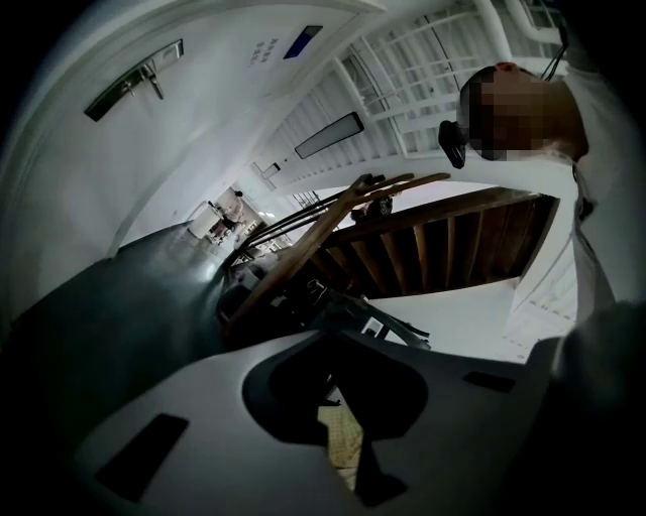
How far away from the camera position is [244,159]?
2.53 meters

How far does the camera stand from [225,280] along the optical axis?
7.607ft

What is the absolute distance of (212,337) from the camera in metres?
1.07

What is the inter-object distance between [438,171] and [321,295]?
164.7 centimetres

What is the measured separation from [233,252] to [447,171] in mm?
3272

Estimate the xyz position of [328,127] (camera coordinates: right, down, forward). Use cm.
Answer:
(4.5, -131.2, 123.8)

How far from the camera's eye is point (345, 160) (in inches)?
74.73

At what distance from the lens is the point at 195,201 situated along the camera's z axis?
2.02 metres

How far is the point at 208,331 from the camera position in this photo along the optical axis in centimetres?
108.9

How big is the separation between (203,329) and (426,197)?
2430 millimetres

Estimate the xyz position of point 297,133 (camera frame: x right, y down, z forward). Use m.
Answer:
(-0.415, -1.947, 1.949)

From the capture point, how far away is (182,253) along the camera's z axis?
1.72m

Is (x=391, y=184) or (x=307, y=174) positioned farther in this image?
(x=307, y=174)

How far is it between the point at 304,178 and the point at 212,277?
251.0cm

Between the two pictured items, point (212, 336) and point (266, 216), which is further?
point (266, 216)

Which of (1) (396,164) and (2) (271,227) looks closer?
(1) (396,164)

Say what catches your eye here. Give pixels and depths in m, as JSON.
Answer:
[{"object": "wooden staircase", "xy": [444, 248], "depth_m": 1.145}]

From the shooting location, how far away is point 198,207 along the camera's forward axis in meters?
2.59
